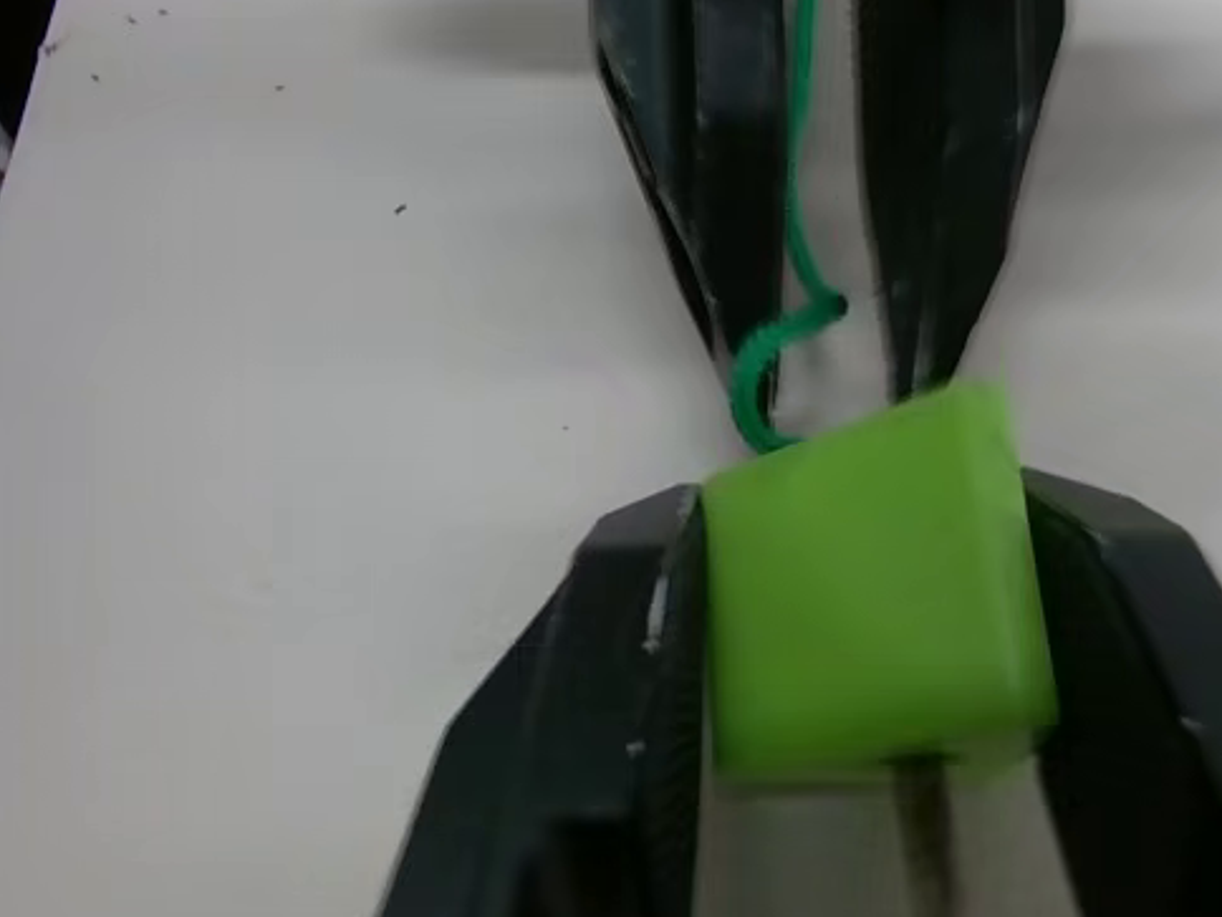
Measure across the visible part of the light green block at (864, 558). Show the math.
Physical size ≈ 2.8 cm
Edge pixels: (848, 426), (890, 764)
Apparent size = √((890 − 848)² + (764 − 426)²) = 341 px
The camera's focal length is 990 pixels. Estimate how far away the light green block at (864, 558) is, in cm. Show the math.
Distance from the camera = focal length × physical size ÷ apparent size = 990 × 2.8 ÷ 341 = 8.1 cm
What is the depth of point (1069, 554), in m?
0.08
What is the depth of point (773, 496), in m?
0.09
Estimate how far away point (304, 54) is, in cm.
13.1
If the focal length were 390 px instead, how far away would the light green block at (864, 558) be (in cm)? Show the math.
Distance from the camera = focal length × physical size ÷ apparent size = 390 × 2.8 ÷ 341 = 3.2 cm
